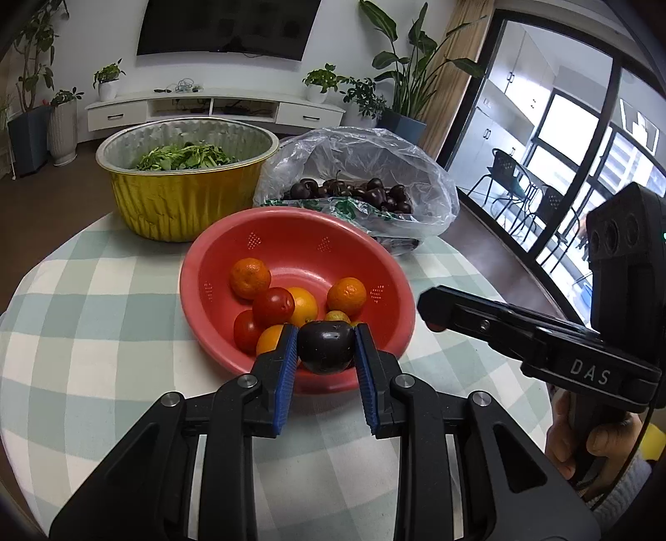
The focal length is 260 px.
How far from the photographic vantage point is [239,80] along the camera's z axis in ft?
5.242

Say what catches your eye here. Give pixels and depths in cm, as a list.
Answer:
- red bowl [377, 249]: 26.0 cm

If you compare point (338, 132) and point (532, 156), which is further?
point (532, 156)

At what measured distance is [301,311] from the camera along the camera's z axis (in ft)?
0.684

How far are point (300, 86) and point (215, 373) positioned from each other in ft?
7.510

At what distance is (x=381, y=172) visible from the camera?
403 mm

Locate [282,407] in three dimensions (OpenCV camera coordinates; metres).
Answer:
(-0.014, 0.047, 0.075)

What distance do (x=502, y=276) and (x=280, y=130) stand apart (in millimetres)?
1987

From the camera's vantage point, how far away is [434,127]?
6.970ft

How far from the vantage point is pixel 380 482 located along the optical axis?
0.143 metres

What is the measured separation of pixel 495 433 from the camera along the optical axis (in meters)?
0.052

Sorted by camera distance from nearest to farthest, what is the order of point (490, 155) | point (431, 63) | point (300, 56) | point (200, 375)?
point (200, 375) < point (300, 56) < point (431, 63) < point (490, 155)

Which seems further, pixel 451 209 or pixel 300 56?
pixel 300 56

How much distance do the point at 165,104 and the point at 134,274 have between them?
2.056m

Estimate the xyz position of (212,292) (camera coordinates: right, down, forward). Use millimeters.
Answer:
(-96, 22, 205)

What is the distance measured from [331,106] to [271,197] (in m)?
1.932

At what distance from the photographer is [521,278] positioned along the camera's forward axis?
1.611 m

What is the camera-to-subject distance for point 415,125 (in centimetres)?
191.6
